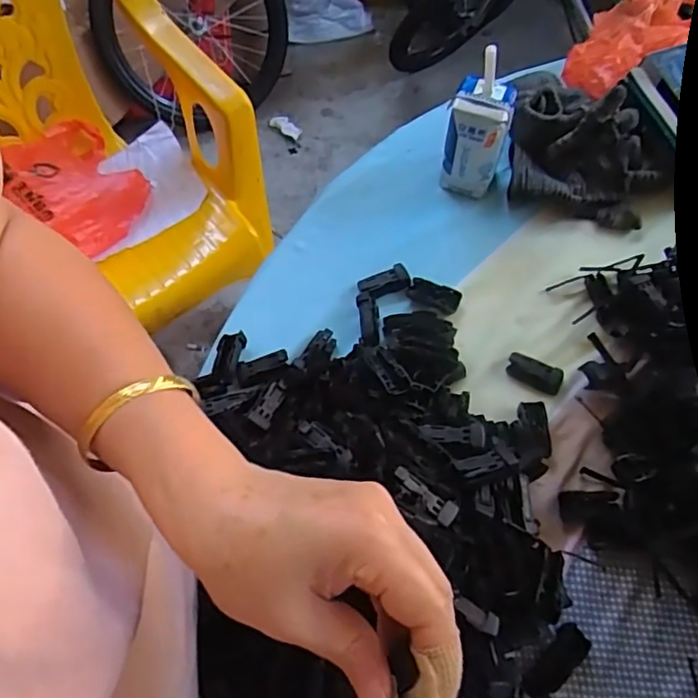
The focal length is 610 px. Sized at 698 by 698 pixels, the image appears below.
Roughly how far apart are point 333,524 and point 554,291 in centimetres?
40.6

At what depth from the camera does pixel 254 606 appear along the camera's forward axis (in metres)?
0.22

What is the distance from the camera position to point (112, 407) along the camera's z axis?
0.26 m

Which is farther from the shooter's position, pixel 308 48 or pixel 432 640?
pixel 308 48

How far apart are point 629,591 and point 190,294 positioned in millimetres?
868

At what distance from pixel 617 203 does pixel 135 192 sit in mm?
851

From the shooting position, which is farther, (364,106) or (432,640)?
(364,106)

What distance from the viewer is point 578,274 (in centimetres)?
56.4

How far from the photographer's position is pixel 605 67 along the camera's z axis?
0.62 meters

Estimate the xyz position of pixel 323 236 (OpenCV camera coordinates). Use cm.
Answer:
(-2.4, -10.9, 59.1)

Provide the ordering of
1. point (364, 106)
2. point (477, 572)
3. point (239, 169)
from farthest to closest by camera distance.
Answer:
point (364, 106) → point (239, 169) → point (477, 572)

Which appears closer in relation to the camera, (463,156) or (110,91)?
(463,156)

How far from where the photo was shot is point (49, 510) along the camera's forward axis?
21.3 cm

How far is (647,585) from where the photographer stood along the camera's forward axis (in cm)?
45.9

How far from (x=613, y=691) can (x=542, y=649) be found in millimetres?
55

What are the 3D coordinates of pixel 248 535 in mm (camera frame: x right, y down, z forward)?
(-36, 67, 219)

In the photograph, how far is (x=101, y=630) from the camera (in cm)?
21.9

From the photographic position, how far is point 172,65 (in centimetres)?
103.6

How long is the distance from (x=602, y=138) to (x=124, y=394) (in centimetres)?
50.0

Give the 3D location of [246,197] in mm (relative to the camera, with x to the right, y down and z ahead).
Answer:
(-187, -276, 1111)

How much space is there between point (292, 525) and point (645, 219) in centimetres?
52.2

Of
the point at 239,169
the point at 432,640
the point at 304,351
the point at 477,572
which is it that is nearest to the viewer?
the point at 432,640

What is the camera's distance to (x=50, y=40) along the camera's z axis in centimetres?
105.7
